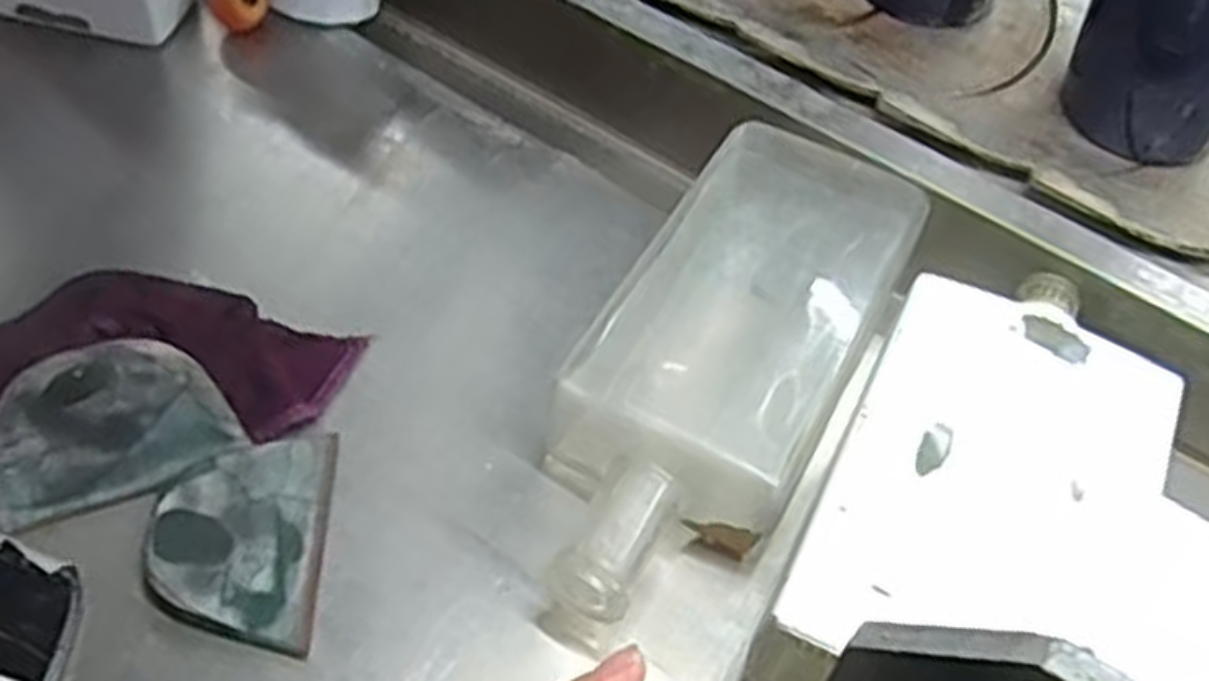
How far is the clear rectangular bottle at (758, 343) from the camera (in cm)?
44.9
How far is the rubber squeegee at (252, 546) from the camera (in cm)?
41.1
